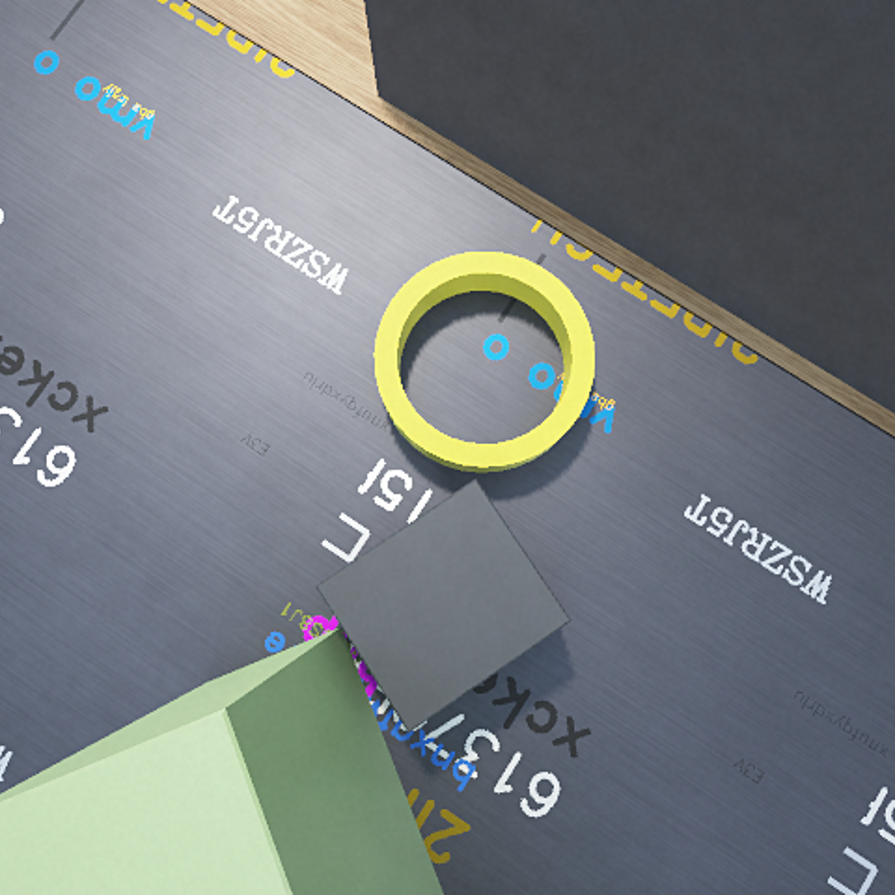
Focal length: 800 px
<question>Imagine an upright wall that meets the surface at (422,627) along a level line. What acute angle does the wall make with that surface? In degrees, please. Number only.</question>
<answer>90</answer>
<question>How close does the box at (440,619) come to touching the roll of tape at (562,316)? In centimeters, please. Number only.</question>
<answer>0.7</answer>
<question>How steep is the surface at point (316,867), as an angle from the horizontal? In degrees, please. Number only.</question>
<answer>90</answer>
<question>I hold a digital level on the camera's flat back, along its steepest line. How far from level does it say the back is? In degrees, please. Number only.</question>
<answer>8</answer>
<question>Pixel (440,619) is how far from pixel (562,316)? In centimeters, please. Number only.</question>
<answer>14.0</answer>
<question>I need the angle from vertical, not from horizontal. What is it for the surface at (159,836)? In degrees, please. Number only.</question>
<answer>90</answer>
